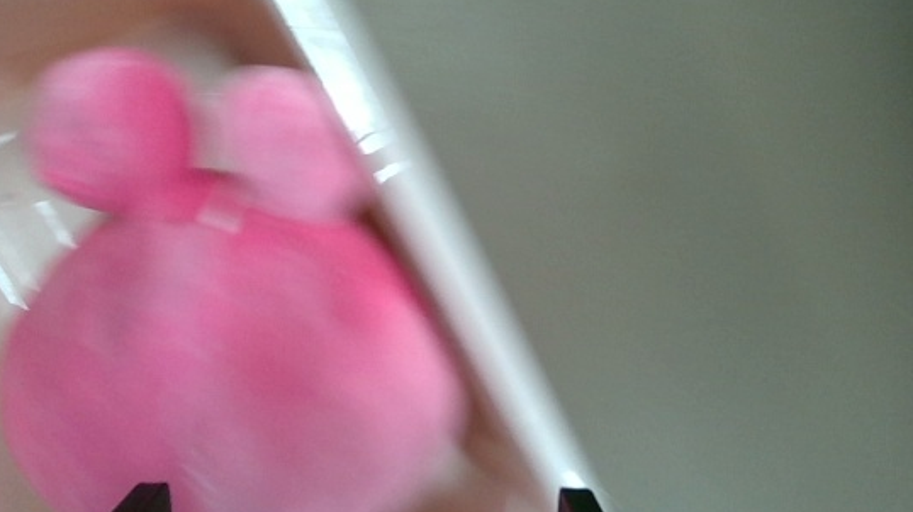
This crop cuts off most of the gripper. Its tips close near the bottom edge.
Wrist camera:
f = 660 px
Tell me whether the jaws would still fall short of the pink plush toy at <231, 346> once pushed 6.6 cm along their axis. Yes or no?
No
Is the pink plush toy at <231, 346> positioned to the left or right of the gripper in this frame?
The answer is left.
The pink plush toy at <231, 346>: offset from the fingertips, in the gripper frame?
It's 4.7 cm left, 2.8 cm up and 4.9 cm forward in the gripper's frame.
